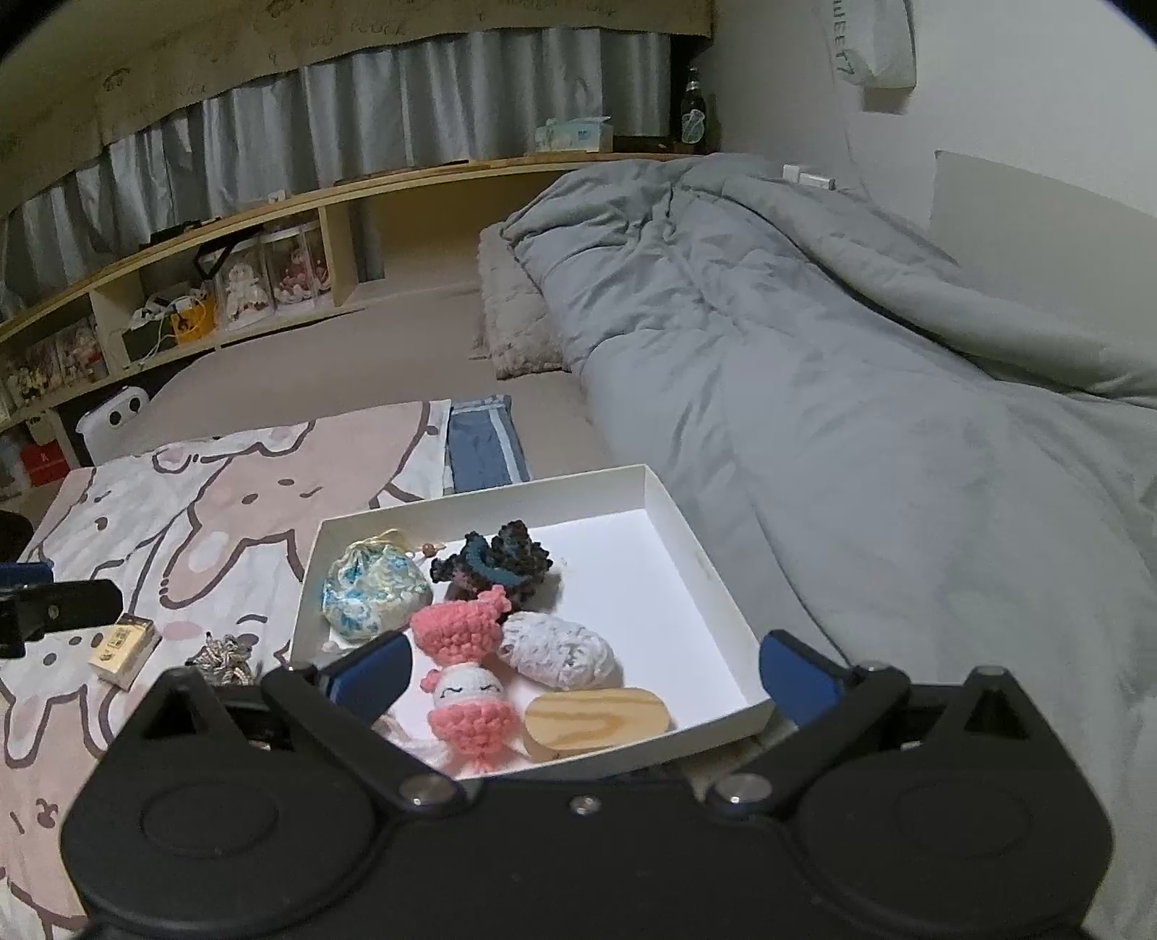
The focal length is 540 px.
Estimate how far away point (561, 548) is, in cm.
48.7
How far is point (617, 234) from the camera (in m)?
0.767
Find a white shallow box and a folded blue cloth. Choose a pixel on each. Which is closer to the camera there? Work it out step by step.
White shallow box: at (695, 550), depth ≈ 42.0 cm
Folded blue cloth: at (481, 442), depth ≈ 63.1 cm
Compare the depths: 42.0 < 63.1
Closer to the camera: white shallow box
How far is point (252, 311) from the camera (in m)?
1.094
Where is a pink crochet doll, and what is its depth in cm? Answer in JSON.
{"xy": [467, 669], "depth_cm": 32.4}
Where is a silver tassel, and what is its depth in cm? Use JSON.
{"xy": [225, 659], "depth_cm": 34.1}
